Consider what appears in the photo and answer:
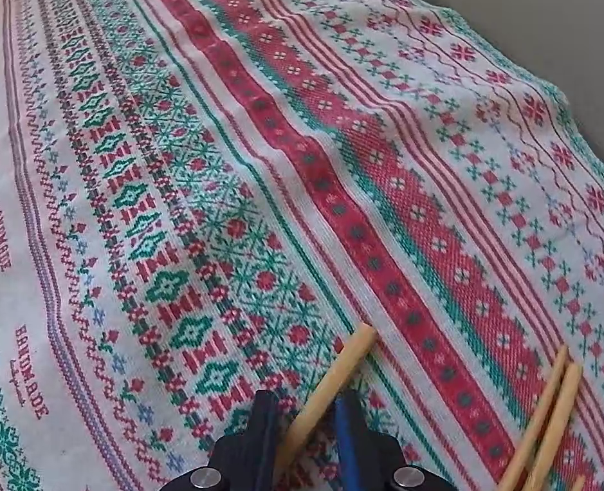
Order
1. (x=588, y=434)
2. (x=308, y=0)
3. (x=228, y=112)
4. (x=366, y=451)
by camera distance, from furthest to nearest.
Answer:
1. (x=308, y=0)
2. (x=228, y=112)
3. (x=588, y=434)
4. (x=366, y=451)

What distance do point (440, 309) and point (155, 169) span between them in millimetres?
129

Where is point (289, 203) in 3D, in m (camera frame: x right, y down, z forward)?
(-0.005, -0.016, 0.149)

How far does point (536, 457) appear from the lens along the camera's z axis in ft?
0.374

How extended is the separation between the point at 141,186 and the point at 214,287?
6.0cm

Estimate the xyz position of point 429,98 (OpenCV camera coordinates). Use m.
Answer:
(0.058, -0.070, 0.170)

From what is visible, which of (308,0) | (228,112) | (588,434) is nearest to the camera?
(588,434)

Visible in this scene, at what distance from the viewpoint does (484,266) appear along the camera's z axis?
0.146 meters

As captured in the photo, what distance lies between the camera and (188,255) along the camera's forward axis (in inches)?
5.40

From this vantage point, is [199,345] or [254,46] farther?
[254,46]

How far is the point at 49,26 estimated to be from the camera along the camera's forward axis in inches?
8.35

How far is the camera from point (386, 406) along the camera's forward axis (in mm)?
124

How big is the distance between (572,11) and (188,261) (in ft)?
2.041

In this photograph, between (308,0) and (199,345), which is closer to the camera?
(199,345)

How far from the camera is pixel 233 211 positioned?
0.144m

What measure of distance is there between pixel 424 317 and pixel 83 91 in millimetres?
204

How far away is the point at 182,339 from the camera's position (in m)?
0.130

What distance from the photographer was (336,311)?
0.447ft

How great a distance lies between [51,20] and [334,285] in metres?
0.280

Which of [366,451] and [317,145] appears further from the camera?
[317,145]

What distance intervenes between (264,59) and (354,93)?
51 mm

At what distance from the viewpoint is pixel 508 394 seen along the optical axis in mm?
126

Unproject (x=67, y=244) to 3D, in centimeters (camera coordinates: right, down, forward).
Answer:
(-9.9, -0.3, 14.8)
